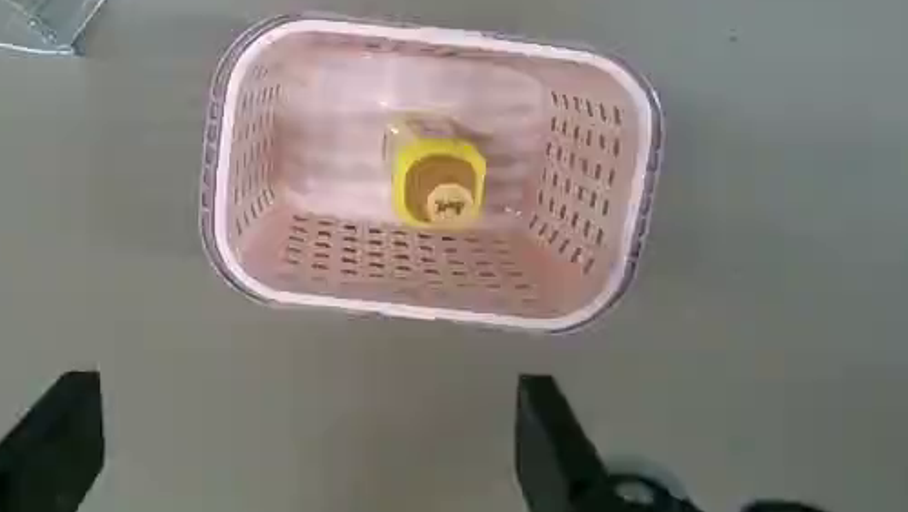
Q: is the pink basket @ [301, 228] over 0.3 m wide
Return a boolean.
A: False
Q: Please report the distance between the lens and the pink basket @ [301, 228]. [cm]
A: 60.6 cm.
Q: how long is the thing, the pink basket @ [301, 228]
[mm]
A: Maybe 299 mm.
